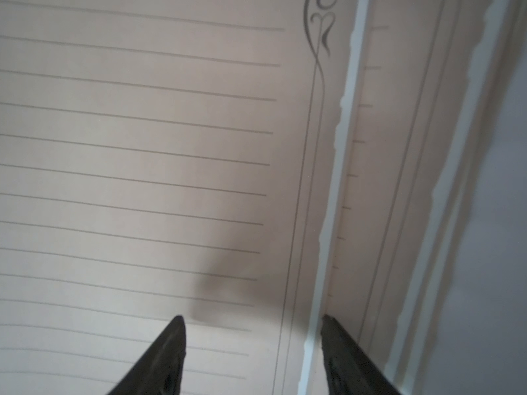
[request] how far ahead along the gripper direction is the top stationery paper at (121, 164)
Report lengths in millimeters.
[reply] Around 25 mm forward.
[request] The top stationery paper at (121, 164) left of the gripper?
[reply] yes
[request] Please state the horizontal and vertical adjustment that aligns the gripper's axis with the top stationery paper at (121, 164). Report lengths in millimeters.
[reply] It's 55 mm left and 59 mm up in the gripper's frame.
